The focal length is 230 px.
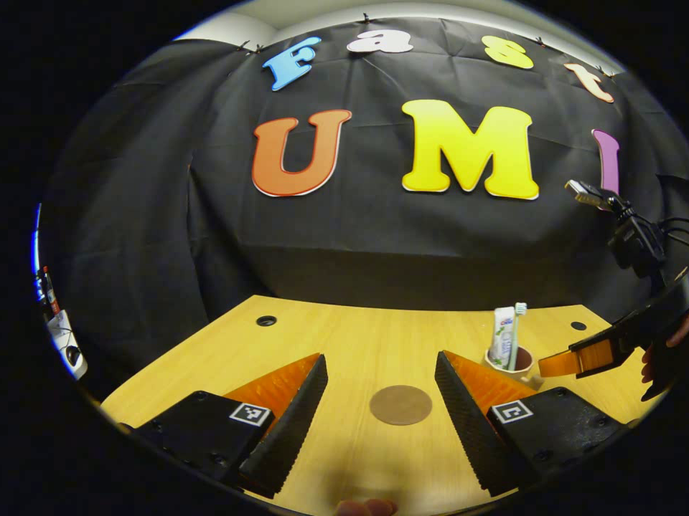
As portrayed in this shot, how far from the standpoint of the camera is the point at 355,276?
0.563m

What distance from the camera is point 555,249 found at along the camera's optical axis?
0.406 m

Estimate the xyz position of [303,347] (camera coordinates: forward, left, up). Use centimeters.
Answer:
(39.9, 8.2, -19.0)

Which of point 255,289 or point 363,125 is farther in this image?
point 255,289

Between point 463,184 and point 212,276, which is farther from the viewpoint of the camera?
point 212,276

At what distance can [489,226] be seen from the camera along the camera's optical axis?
17.97 inches

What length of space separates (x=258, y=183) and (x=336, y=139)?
0.832 feet

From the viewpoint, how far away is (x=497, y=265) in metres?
0.469

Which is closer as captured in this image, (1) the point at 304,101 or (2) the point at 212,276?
(1) the point at 304,101

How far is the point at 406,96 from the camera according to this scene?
0.446m

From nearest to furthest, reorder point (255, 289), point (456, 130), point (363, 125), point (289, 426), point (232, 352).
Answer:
point (289, 426) < point (232, 352) < point (456, 130) < point (363, 125) < point (255, 289)

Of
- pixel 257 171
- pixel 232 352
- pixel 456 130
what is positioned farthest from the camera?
pixel 257 171

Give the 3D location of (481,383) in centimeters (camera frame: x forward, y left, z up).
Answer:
(8.5, -6.6, -7.3)

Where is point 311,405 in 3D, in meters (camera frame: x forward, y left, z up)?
(0.102, 0.022, -0.092)

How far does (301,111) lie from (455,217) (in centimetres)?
54.8

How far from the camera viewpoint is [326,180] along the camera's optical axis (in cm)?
54.3

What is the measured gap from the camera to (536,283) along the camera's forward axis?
17.60 inches

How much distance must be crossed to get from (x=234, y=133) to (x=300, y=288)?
595 mm

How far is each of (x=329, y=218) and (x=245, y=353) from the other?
0.389 m

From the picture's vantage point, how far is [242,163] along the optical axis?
0.590 m

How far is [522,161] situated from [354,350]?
24.48 inches

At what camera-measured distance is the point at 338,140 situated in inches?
20.59

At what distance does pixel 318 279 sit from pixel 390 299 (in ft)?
0.634
